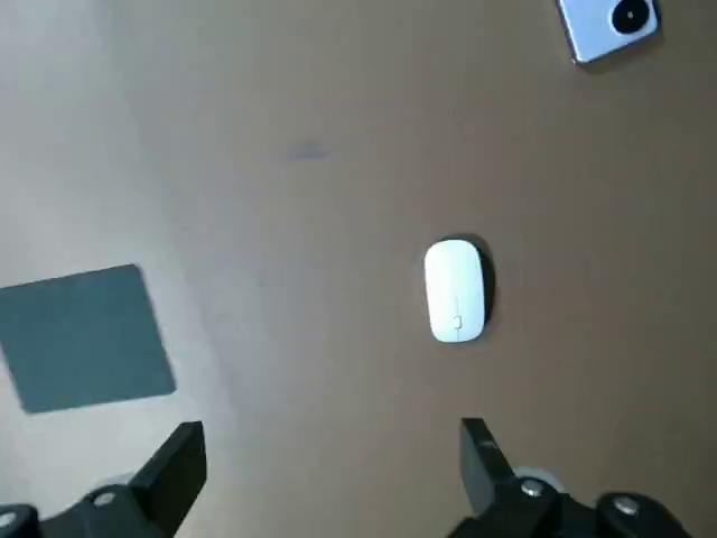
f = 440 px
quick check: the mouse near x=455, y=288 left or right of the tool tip right
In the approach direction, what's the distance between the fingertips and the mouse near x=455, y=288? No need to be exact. around 12 inches
